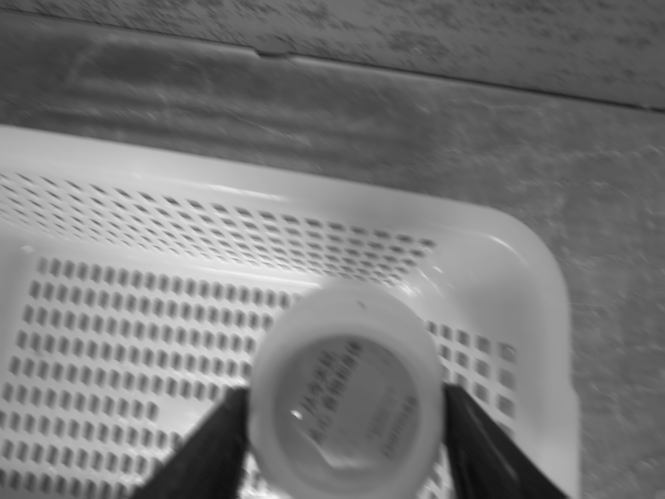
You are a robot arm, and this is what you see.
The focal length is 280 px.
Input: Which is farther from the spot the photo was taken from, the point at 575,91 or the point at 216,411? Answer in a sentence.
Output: Between the point at 575,91 and the point at 216,411, the greater distance from the camera belongs to the point at 575,91.
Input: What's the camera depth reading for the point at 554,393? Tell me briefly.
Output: The point at 554,393 sits 10.6 cm from the camera.
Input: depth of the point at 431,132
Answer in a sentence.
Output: By my estimate, the point at 431,132 is 22.6 cm from the camera.
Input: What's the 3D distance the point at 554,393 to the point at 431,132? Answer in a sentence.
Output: As the crow flies, the point at 554,393 to the point at 431,132 is 18.5 cm.
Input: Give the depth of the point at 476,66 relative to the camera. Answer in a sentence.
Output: The camera sees the point at 476,66 at a depth of 23.9 cm.
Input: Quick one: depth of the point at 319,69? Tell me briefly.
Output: The camera depth at the point at 319,69 is 23.1 cm.
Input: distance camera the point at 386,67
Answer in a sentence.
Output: The camera is separated from the point at 386,67 by 25.4 cm.
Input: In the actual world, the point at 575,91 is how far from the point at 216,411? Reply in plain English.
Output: Straight-line distance, the point at 575,91 to the point at 216,411: 35.5 cm.
